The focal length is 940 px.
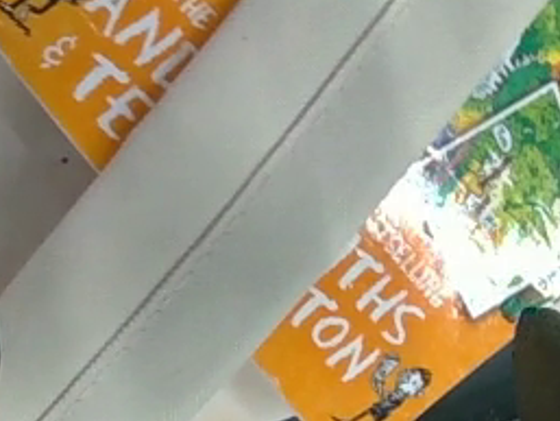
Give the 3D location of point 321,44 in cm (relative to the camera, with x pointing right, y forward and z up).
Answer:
(0.7, 17.3, 3.0)

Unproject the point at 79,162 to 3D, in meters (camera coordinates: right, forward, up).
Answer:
(-0.042, 0.195, 0.010)

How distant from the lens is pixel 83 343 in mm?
182

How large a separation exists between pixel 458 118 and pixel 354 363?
0.056m

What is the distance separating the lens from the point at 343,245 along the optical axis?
189mm

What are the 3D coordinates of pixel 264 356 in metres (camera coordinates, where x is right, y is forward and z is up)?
(-0.003, 0.194, -0.030)

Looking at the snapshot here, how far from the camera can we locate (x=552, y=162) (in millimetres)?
204

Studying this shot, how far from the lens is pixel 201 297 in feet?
0.607

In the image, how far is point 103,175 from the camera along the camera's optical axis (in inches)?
6.80

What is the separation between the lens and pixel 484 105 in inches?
7.68

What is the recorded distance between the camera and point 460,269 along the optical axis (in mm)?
203

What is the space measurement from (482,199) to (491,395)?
7.3 centimetres

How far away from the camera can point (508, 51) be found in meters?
0.184

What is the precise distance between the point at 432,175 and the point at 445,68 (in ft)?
0.082

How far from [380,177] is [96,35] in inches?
2.39

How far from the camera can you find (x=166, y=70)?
0.563 ft

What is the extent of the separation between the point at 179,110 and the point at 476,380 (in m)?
0.120

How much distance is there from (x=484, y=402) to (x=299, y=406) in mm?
73
